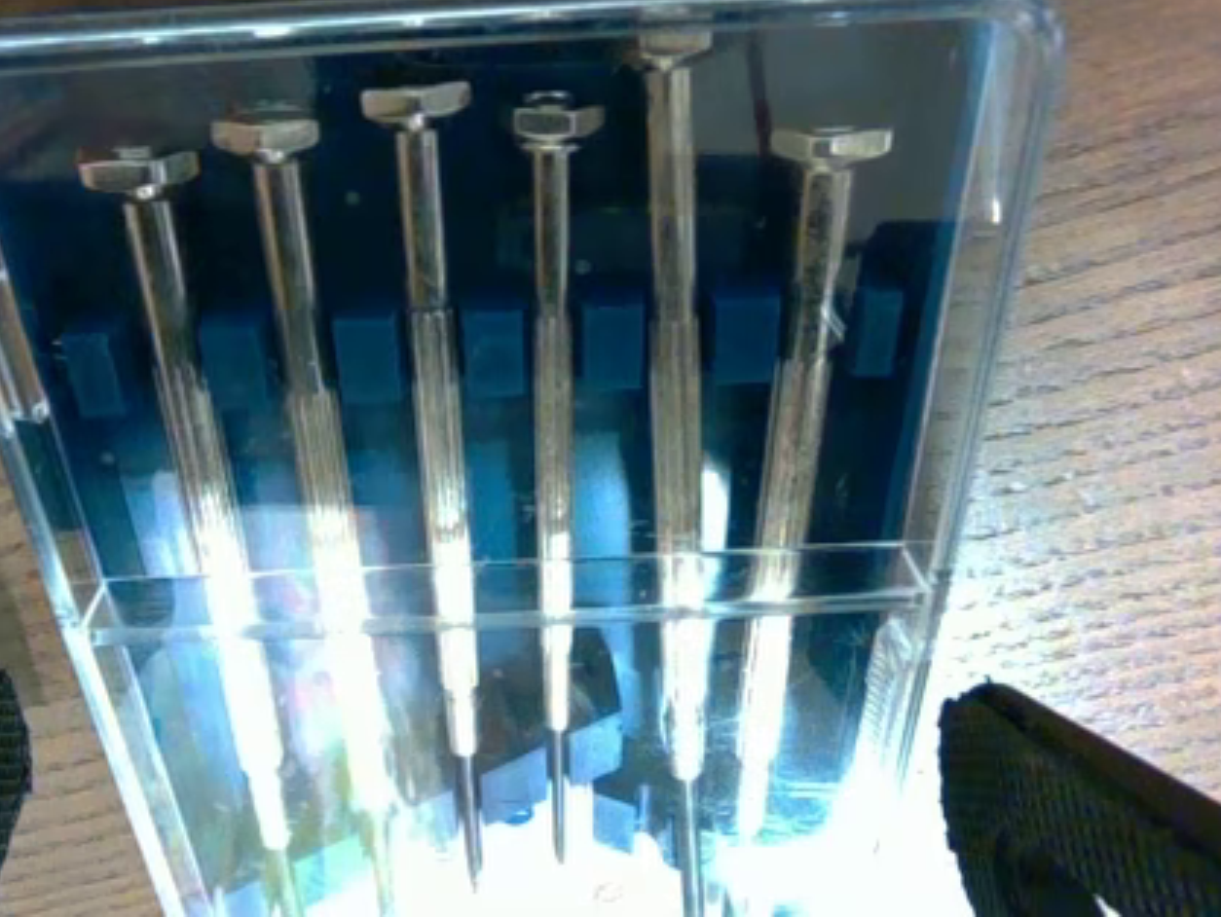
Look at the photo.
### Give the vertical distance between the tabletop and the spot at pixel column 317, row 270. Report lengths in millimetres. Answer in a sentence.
Relative to the tabletop, the height of the spot at pixel column 317, row 270 is 0 mm.

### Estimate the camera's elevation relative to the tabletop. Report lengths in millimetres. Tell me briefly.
The lens's height over the tabletop is 75 mm.

